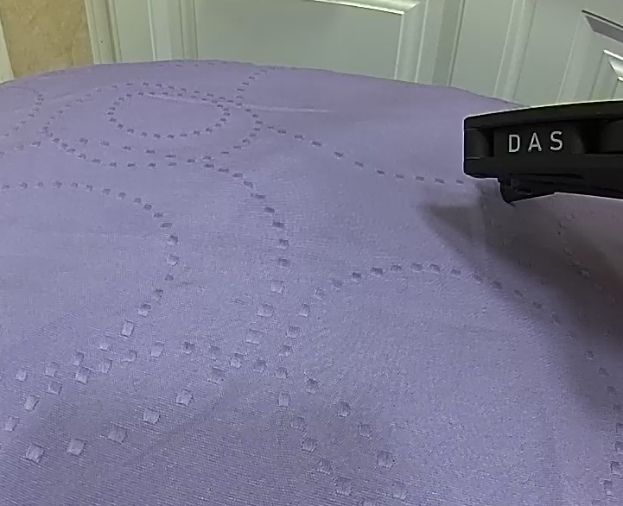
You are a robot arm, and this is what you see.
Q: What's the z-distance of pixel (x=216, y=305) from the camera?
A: 5.4 in
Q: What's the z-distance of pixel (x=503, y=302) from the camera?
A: 6.1 in
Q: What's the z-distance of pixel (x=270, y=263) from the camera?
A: 6.1 in
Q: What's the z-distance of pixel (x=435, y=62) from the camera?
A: 17.1 in
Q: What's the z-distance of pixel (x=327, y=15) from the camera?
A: 17.0 in
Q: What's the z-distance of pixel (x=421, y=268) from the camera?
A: 6.4 in
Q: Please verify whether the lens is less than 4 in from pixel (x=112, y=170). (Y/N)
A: N
